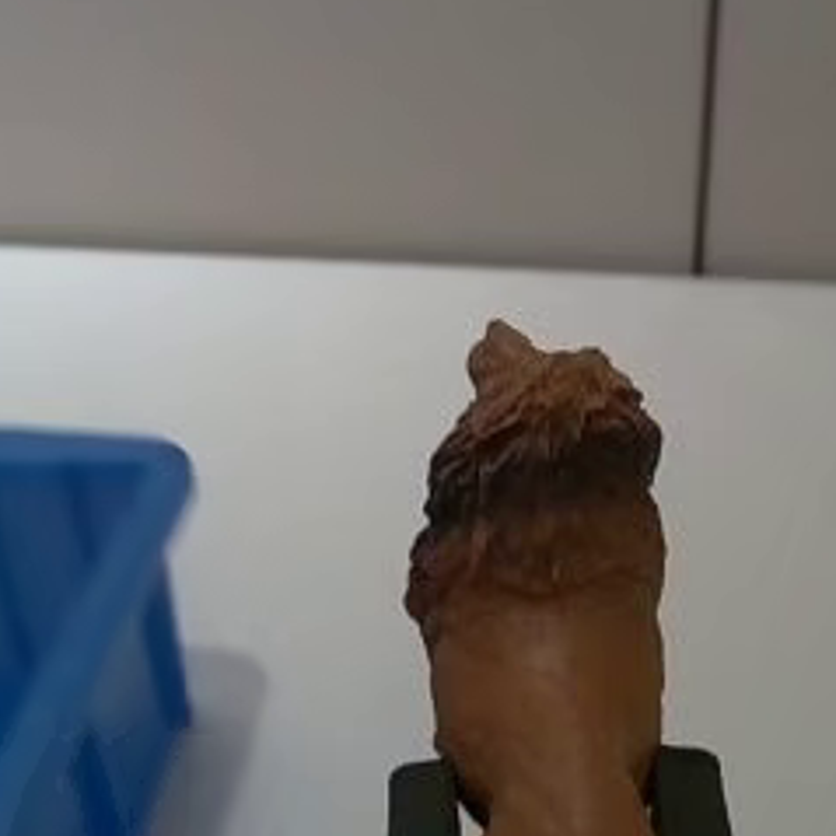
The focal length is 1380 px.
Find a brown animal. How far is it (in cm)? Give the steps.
Pixel: (540, 557)
Edges: (430, 700), (661, 702)
Span in pixels = √((661 - 430)² + (702 - 700)²) = 231 px
Physical span ≈ 2.8 cm
Distance from the camera = focal length · physical span / span in pixels = 1380 · 2.8 / 231 = 16.7 cm
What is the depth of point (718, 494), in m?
0.424
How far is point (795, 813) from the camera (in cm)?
32.0
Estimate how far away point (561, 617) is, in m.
0.167
